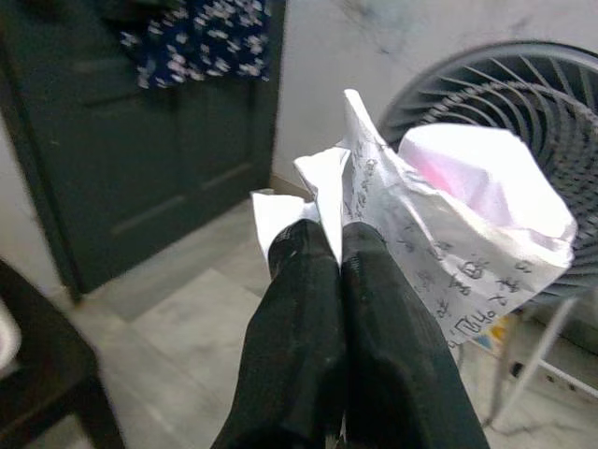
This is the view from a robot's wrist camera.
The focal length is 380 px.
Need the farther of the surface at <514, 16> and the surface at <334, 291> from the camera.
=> The surface at <514, 16>
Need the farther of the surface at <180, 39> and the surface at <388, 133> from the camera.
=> The surface at <180, 39>
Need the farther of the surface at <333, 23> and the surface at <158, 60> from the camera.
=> The surface at <333, 23>
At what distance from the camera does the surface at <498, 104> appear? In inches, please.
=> 14 inches
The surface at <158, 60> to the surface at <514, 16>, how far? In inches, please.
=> 32 inches
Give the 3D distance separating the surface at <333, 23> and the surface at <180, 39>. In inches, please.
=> 19 inches
